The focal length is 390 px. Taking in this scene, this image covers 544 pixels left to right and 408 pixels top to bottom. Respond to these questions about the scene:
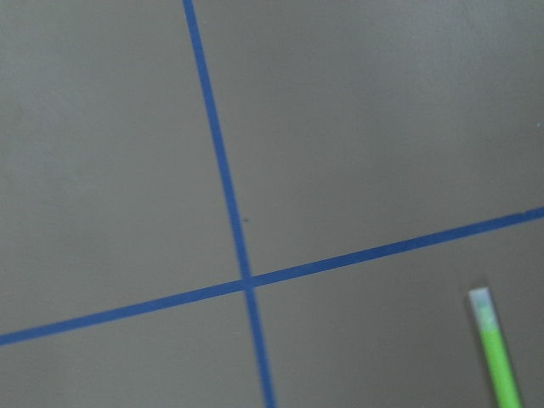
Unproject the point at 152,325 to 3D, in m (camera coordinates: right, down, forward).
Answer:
(-0.113, 0.113, 0.373)

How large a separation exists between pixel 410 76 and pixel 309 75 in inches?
4.01

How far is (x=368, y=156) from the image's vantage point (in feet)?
1.281

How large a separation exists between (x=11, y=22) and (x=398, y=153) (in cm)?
43.5

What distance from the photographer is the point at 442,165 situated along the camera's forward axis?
38.7cm

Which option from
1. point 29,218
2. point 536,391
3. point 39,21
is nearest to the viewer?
point 536,391

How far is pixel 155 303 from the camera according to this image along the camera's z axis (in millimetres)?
376

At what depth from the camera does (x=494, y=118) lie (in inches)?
15.45

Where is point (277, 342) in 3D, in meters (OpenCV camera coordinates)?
(0.005, 0.127, 0.367)

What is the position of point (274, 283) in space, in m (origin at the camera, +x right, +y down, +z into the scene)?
(0.003, 0.074, 0.375)

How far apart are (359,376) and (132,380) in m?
0.210

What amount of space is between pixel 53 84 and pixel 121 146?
102 mm

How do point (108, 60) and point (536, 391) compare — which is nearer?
point (536, 391)

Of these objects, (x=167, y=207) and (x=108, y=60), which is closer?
(x=167, y=207)

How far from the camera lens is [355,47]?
408 mm

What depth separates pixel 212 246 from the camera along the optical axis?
38.2 centimetres

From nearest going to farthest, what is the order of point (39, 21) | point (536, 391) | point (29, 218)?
1. point (536, 391)
2. point (29, 218)
3. point (39, 21)

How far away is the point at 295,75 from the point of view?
406 millimetres

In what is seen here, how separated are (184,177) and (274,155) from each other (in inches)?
3.63

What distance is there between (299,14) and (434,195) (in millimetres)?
234

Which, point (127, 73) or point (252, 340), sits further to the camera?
point (127, 73)

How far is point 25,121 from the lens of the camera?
407 mm

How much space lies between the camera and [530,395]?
0.352 metres
